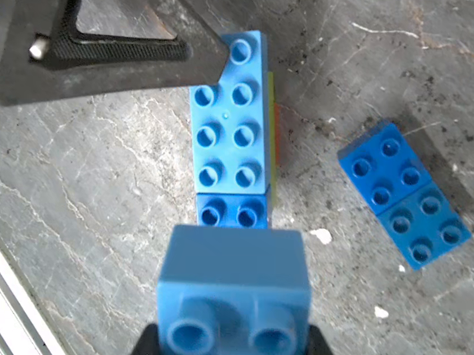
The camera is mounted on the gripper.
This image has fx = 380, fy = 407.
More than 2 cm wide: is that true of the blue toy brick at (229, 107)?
Yes
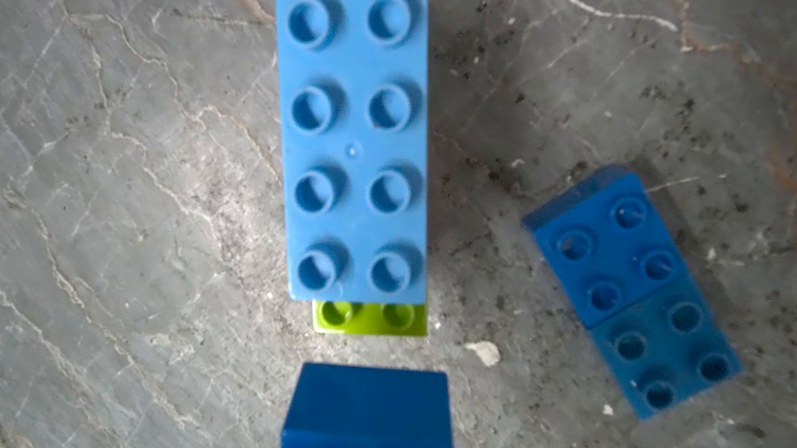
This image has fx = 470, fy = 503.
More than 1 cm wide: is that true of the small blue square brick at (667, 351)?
Yes
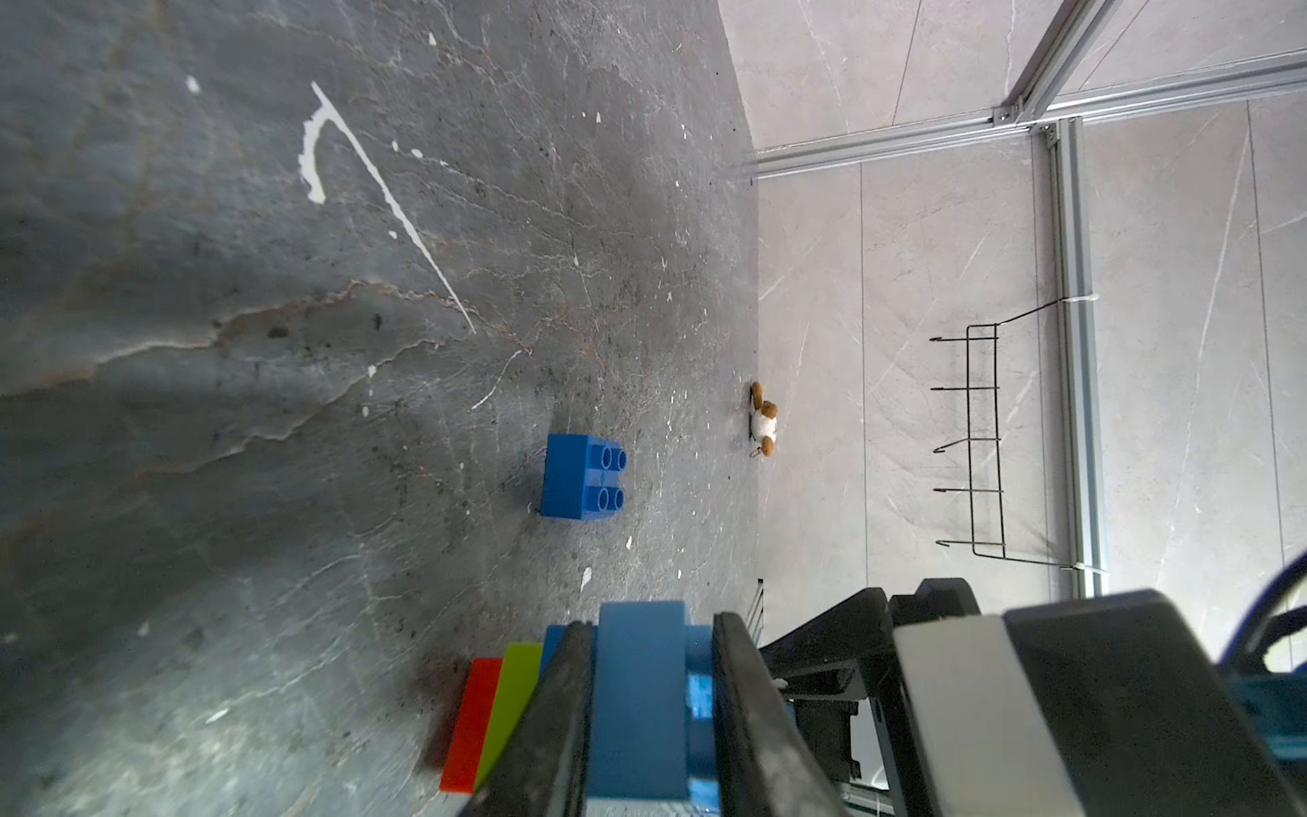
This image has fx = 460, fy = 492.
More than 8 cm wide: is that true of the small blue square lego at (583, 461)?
No
